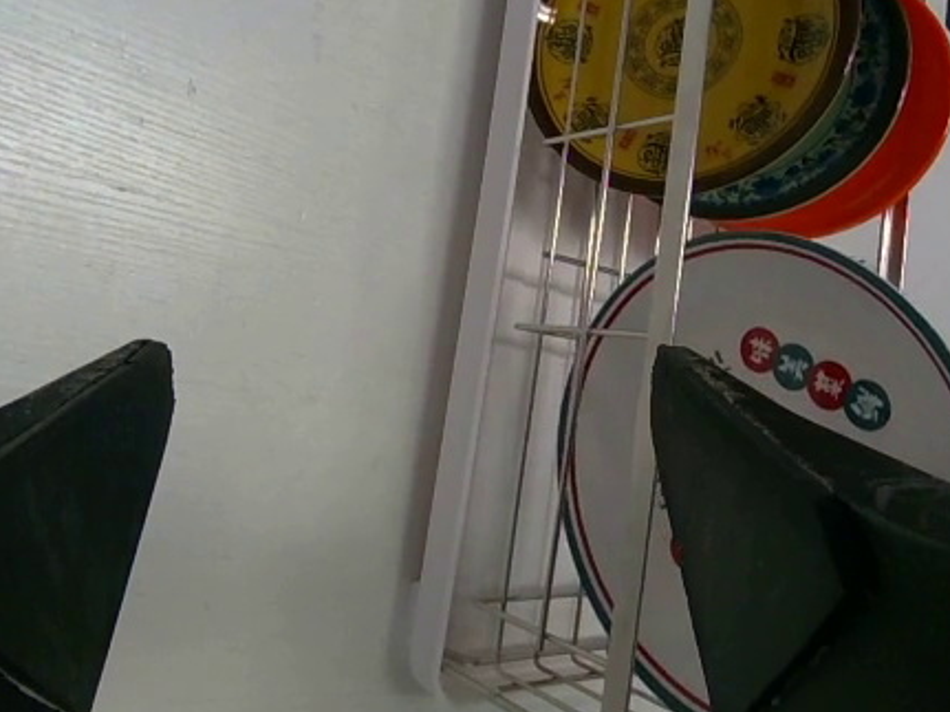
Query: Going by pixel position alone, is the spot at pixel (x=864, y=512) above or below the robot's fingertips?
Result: Below.
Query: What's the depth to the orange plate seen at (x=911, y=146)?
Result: About 40.7 cm.
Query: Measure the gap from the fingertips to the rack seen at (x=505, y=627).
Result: About 34.5 cm.
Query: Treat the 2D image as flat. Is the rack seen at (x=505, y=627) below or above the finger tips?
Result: Below.
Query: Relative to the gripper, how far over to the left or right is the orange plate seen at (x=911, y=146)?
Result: Right by 22.8 cm.
